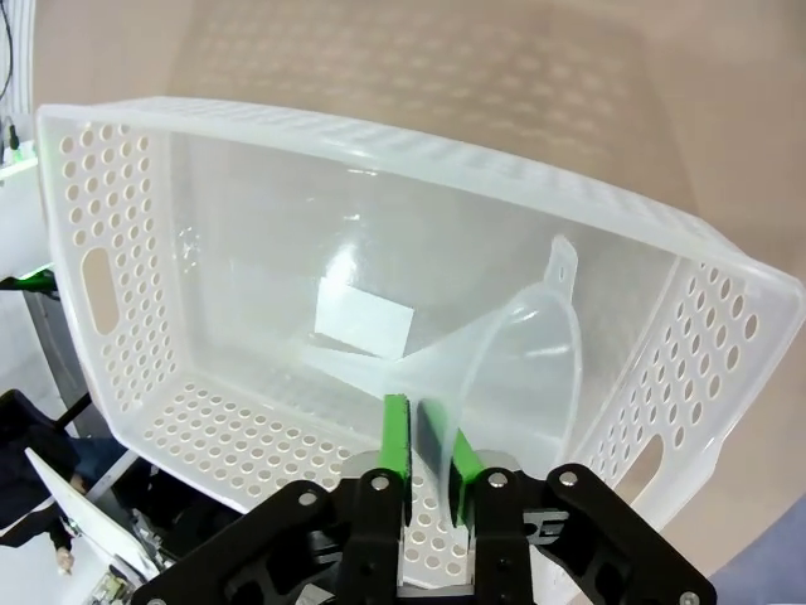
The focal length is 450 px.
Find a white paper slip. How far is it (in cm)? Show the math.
Location: (363, 318)
Edges: (317, 302), (407, 337)
Size in the image = √((407 − 317)² + (337 − 302)²) = 97 px
True size ≈ 5.1 cm
Depth = focal length × true size ÷ size in the image = 450 × 5.1 ÷ 97 = 23.7 cm
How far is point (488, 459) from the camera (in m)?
0.12
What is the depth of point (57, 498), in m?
1.28
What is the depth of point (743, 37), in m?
0.11
